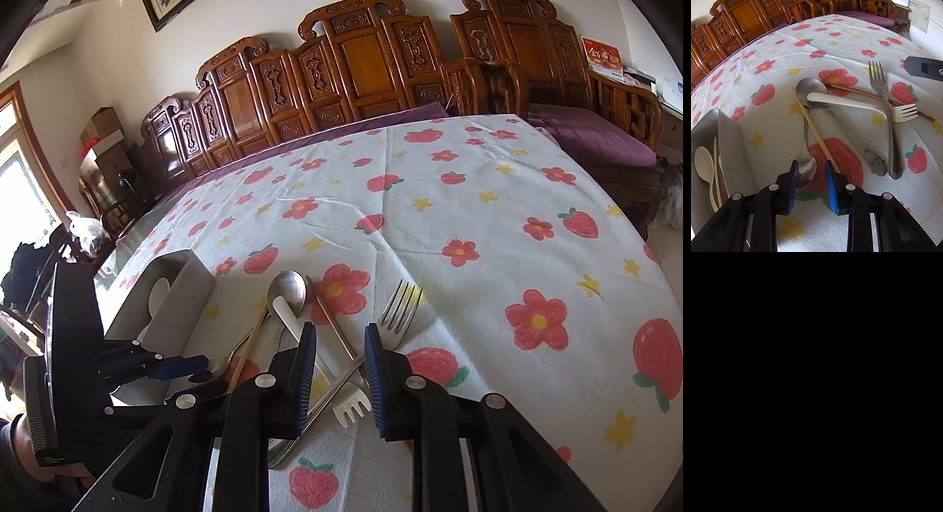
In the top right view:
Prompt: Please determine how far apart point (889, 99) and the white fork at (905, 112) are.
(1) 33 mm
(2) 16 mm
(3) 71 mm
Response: 1

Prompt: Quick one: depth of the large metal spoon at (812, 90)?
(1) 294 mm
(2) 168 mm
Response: 2

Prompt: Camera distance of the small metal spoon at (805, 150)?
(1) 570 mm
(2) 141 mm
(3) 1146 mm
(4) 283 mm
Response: 2

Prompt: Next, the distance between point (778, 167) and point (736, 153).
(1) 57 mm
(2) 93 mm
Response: 1

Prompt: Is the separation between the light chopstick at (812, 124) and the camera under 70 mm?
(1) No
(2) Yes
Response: 1

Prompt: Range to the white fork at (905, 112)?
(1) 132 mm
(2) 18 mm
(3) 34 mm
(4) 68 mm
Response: 1

